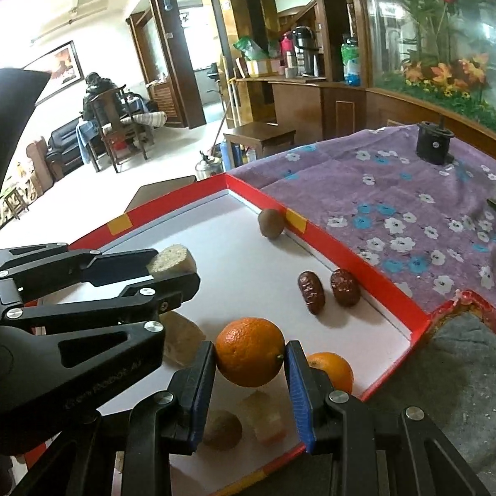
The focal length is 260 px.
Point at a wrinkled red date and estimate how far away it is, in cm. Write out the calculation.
Location: (310, 288)
Opposite edges: (304, 271), (320, 311)
Span in the image = √((320 - 304)² + (311 - 271)²) = 43 px
Actual span ≈ 3.0 cm
Distance = focal length × actual span / span in the image = 260 × 3.0 / 43 = 18.1 cm
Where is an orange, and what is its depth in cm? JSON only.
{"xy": [251, 344], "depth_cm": 10.7}
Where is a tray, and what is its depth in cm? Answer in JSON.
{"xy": [248, 273], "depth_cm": 20.0}
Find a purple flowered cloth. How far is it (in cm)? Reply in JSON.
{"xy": [419, 220], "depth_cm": 22.1}
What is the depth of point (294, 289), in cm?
18.3
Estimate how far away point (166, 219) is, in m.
0.264
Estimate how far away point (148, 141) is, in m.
2.848
